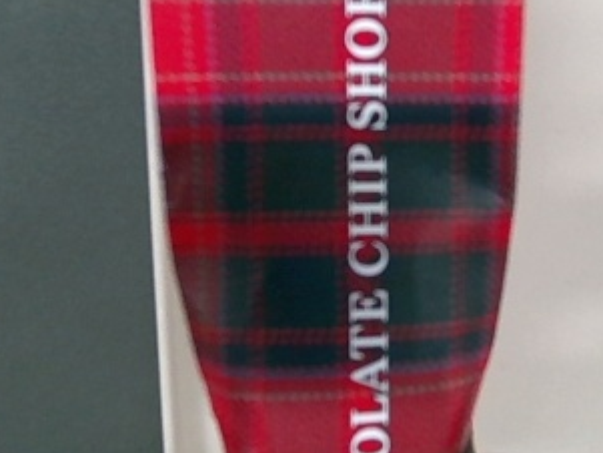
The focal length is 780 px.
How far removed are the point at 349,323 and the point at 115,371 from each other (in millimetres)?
201

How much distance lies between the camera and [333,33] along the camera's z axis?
7.6 centimetres

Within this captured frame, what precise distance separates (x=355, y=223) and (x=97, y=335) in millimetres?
203

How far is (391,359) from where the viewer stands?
0.085 m

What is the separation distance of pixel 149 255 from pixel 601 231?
14.6 centimetres

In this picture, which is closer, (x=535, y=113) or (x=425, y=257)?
(x=425, y=257)

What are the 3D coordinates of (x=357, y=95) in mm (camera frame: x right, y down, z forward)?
(6, -13, 77)

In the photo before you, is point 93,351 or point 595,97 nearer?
point 595,97

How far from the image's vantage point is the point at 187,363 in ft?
0.867

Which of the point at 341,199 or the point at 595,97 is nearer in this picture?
the point at 341,199

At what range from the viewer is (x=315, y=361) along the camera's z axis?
8.5cm

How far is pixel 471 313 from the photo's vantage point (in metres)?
0.085

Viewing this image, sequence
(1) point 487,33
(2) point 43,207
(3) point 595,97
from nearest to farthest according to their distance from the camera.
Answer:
(1) point 487,33, (3) point 595,97, (2) point 43,207

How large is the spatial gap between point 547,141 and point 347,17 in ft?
0.583

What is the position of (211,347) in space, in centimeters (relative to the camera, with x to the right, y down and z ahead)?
(-0.9, 1.3, 8.6)

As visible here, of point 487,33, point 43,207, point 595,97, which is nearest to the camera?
point 487,33

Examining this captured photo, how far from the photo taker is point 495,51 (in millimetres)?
76

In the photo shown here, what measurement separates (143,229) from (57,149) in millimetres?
35

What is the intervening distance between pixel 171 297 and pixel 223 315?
18.0 centimetres

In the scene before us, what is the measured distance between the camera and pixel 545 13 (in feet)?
0.741

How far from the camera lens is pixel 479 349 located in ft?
0.287

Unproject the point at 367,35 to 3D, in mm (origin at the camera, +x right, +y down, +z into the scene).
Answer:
(7, -19, 75)

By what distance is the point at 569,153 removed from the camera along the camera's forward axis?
238mm
